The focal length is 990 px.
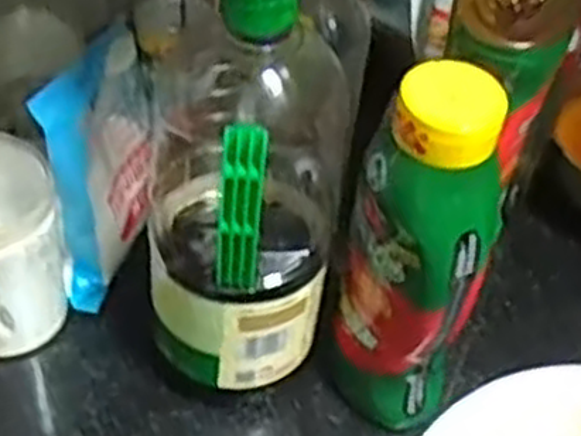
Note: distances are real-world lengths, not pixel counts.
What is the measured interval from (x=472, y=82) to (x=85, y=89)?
24.6 centimetres

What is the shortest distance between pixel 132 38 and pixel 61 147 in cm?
11.5

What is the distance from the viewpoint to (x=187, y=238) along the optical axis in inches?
21.85

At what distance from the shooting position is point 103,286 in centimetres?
68.0

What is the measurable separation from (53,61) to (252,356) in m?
0.231

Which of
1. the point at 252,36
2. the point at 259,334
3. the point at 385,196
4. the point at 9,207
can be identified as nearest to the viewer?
the point at 252,36

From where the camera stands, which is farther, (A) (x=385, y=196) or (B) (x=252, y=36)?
(A) (x=385, y=196)

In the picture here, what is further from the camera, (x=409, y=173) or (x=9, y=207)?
(x=9, y=207)

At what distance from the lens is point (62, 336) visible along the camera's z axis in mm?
662

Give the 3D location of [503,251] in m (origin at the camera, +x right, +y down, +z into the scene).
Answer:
(0.161, 0.025, 0.744)

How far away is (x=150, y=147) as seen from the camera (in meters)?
0.683

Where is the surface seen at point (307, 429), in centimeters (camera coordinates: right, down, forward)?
(1.1, 13.5, 62.5)

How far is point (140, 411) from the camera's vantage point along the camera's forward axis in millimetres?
620

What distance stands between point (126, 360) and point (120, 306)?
4.6 cm

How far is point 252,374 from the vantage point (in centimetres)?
60.4

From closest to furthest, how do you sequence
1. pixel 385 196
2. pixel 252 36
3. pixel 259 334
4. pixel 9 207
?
pixel 252 36 < pixel 385 196 < pixel 259 334 < pixel 9 207

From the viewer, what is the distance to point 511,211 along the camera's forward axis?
0.769m

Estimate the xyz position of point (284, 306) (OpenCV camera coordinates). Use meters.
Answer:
(-0.003, 0.051, 0.564)

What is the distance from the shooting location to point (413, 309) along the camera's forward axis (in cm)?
55.0

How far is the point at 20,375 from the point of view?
640mm

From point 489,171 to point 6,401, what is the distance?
1.094 feet

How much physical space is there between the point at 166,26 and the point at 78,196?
0.468 feet
